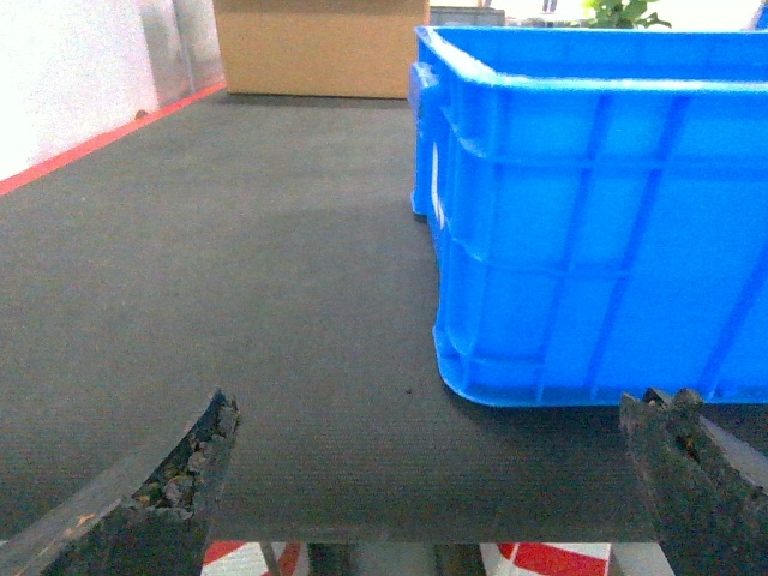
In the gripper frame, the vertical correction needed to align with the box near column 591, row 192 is 5 mm up.
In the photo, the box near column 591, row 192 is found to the right of the gripper.
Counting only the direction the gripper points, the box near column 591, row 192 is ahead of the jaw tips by 125 mm.
